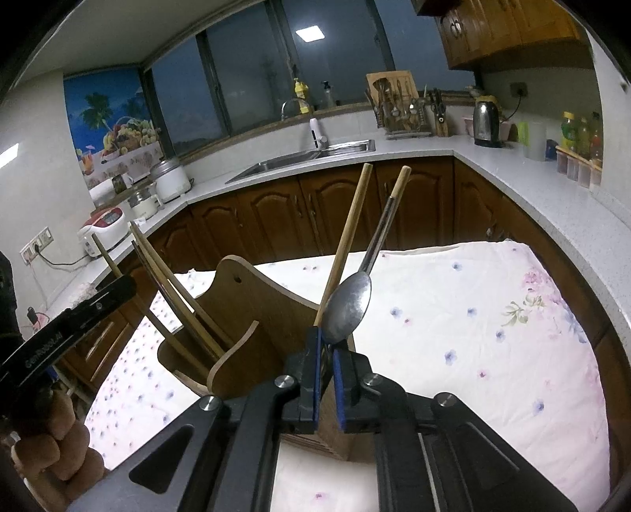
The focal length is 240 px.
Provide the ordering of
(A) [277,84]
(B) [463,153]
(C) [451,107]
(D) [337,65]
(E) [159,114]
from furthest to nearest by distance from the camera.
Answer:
(E) [159,114], (A) [277,84], (D) [337,65], (C) [451,107], (B) [463,153]

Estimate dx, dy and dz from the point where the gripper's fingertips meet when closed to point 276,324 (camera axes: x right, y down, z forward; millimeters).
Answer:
(-32, 2, 38)

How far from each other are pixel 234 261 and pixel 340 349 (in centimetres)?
9.0

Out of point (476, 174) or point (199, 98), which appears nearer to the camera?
point (476, 174)

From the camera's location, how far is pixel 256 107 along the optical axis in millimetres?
1486

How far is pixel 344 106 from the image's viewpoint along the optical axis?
4.147 feet

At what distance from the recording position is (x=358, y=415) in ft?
0.220

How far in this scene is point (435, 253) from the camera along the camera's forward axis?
0.373 m

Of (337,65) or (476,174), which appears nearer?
(476,174)

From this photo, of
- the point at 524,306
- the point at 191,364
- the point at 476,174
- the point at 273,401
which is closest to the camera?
the point at 273,401

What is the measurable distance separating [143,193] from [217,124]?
2.828ft

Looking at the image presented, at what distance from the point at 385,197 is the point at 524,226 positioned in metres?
0.714

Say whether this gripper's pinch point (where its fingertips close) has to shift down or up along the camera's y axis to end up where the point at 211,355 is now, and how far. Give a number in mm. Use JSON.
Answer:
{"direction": "down", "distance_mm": 40}

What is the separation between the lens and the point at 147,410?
0.820 feet

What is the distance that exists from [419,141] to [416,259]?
3.354 feet

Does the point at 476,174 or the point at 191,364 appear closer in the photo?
the point at 191,364

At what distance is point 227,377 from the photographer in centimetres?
14.4

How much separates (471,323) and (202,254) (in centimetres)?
145.3

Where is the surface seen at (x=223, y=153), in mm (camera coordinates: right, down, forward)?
(-725, -880, 1575)

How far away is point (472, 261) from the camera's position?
33.8 centimetres

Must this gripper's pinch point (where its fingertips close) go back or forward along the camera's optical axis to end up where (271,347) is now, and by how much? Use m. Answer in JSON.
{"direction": "forward", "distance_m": 0.051}

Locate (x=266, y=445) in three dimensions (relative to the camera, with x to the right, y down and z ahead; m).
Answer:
(-0.014, 0.047, 0.051)

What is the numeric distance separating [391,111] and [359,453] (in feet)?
4.768

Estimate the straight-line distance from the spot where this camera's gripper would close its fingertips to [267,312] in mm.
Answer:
52

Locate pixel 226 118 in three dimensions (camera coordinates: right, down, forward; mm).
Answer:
(-744, -1209, 1564)

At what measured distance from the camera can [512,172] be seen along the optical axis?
0.519 meters

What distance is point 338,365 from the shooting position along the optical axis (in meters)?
0.091
